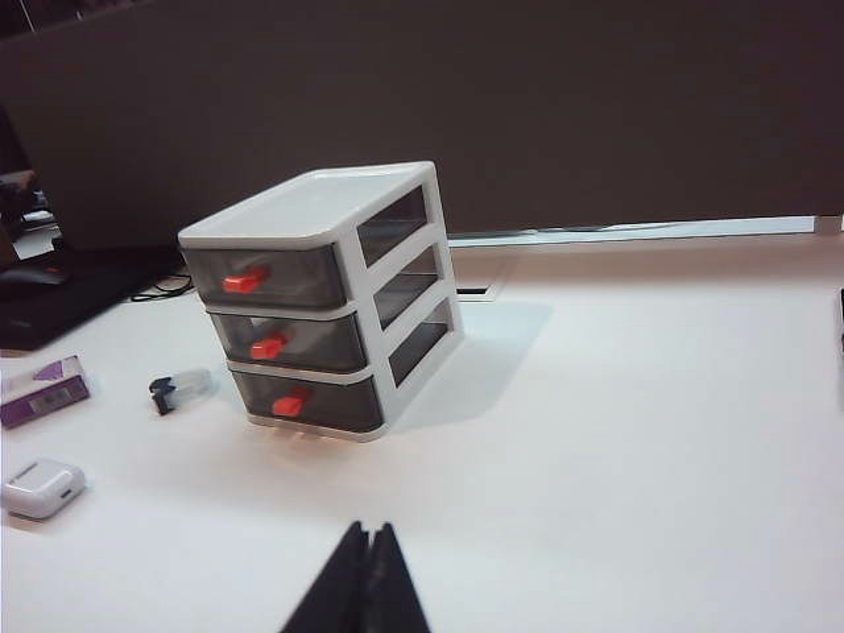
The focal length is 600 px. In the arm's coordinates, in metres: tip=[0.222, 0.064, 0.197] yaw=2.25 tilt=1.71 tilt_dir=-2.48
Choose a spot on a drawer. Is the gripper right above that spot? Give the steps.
Drawer: pixel (323, 346)
Spot straight below the gripper: below the image
Error right in the image ~ -0.085 m
Error up in the image ~ 0.286 m
Image right, in the arm's axes = (cos(yaw), sin(yaw)) = (cos(2.25), sin(2.25)) = (-0.628, 0.778)
Image up, in the arm's axes = (-sin(yaw), cos(yaw)) = (-0.778, -0.628)
Move = error right * image right + error up * image up = -0.085 * (-0.628, 0.778) + 0.286 * (-0.778, -0.628) = (-0.169, -0.246) m
Target = tip + move = (0.222, 0.064) + (-0.169, -0.246) = (0.053, -0.182) m
Length of the move = sqrt((-0.169)**2 + (-0.246)**2) = 0.298 m
Lined up (within 0.02 m)? 0.298 >= 0.02, so no
